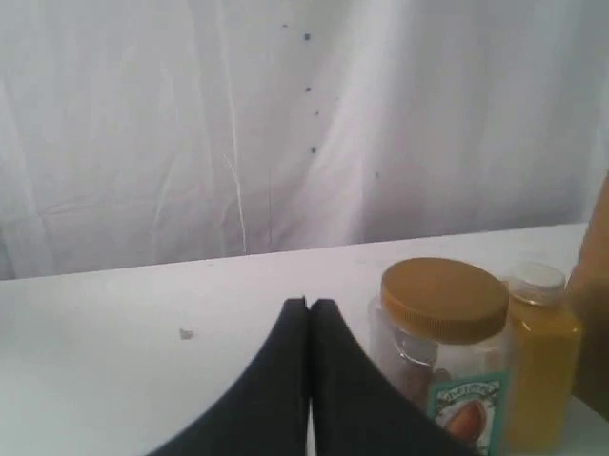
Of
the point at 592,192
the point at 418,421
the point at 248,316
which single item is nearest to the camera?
the point at 418,421

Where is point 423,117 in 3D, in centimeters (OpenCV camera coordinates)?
(20.3, -18.9, 79.5)

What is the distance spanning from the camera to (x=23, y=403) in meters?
0.470

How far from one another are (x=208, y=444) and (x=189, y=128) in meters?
0.737

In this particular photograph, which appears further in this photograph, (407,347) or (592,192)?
(592,192)

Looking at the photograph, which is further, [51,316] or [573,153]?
[573,153]

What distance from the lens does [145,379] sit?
0.499 metres

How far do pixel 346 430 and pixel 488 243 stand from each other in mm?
793

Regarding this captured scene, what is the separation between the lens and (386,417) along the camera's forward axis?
0.070 m

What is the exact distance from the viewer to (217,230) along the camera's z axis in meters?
0.837

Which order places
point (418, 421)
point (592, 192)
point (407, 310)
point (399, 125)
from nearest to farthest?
point (418, 421) → point (407, 310) → point (399, 125) → point (592, 192)

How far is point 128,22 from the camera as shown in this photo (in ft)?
2.214

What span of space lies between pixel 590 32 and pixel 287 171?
566mm

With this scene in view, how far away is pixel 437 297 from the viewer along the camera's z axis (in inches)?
13.27

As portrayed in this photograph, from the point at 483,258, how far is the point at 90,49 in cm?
67.3

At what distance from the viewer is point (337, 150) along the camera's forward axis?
0.807 metres

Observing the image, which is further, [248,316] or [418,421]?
[248,316]

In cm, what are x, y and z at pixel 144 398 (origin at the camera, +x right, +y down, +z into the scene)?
(-15.8, 16.8, 47.5)

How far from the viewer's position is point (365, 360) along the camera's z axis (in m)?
0.088

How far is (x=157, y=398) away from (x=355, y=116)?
525 mm

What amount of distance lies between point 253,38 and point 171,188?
0.919 feet

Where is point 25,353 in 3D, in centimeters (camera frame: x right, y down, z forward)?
(-31.4, 14.1, 54.0)

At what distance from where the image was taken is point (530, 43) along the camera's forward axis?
0.782 metres
